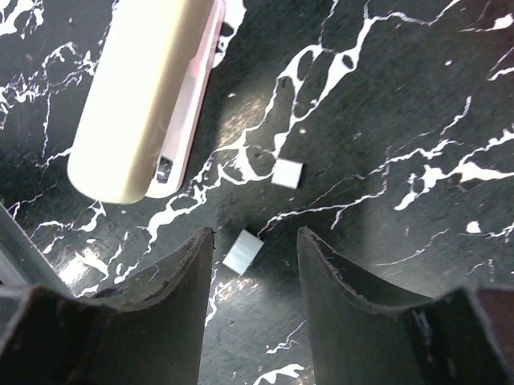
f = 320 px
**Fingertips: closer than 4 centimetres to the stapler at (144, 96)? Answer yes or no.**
No

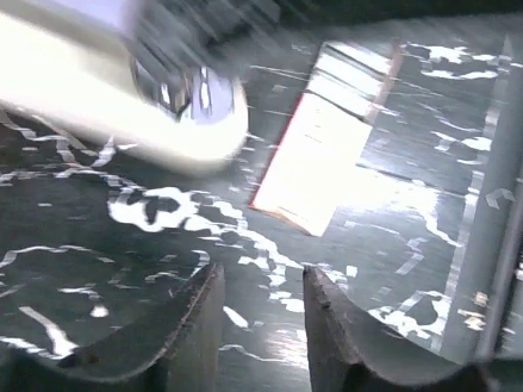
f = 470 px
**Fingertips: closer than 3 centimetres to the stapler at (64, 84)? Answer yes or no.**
No

